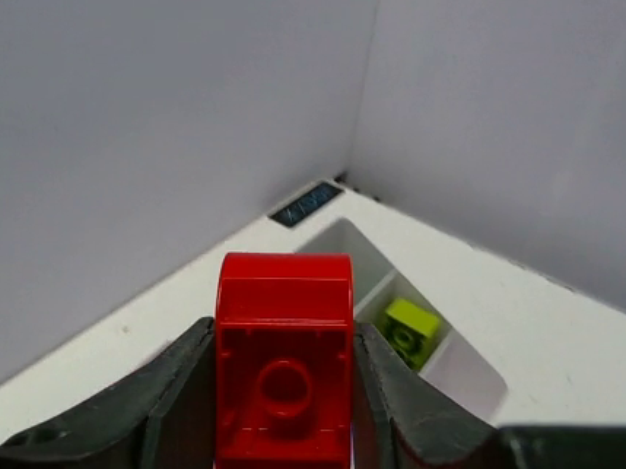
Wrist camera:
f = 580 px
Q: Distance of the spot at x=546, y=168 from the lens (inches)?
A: 23.5 inches
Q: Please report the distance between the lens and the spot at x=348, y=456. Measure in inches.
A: 5.2 inches
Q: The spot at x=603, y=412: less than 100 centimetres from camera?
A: Yes
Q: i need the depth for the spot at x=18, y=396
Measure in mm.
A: 397 millimetres
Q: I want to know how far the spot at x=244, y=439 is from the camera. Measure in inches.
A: 5.3 inches
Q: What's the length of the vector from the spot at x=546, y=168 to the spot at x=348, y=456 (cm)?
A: 53.5 centimetres
